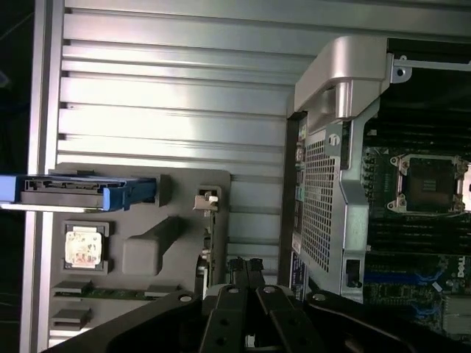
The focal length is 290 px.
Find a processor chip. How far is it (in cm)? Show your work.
Position in the image: (84, 245)
Edge pixels: (65, 250), (101, 250)
Size in pixels = 101 − 65 = 36 px
True size ≈ 4.5 cm
Distance from the camera = focal length × true size ÷ size in pixels = 290 × 4.5 ÷ 36 = 36.2 cm
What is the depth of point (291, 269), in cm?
35.6
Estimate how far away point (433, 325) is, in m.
0.359
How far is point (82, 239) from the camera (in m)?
0.347
